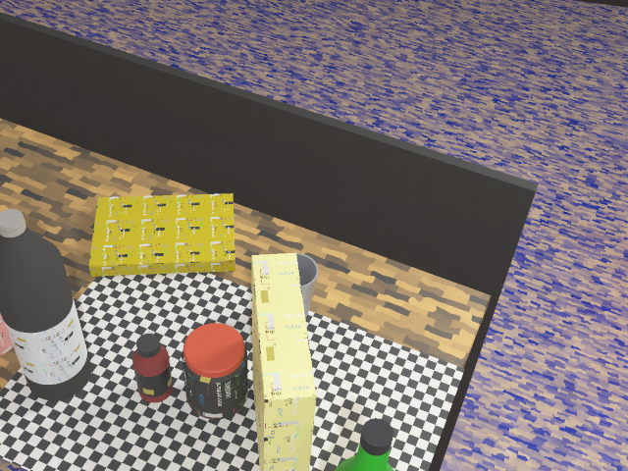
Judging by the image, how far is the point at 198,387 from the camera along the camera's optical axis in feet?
3.35

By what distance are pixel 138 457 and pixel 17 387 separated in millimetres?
210

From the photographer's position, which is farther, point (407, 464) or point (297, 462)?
point (407, 464)

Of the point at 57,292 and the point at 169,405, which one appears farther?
the point at 169,405

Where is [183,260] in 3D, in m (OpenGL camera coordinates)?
(-0.206, -0.039, -1.243)

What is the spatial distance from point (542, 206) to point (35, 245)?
2193 millimetres

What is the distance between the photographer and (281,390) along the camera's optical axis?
80.3 centimetres

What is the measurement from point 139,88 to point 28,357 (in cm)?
63.1

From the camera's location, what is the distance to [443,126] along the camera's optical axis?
10.119ft

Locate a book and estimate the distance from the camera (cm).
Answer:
(163,235), 127.9 cm

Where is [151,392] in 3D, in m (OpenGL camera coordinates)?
(-0.220, -0.212, -1.072)

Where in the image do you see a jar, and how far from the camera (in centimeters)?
[215,371], 99.8 centimeters

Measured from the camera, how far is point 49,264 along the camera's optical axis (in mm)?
933

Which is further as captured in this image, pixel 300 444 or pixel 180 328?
pixel 180 328

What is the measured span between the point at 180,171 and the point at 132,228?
1.053 feet

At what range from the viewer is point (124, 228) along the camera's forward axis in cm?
128.5

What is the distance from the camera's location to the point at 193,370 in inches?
39.65

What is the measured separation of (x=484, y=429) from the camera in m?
2.17

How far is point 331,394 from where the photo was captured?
1115 millimetres
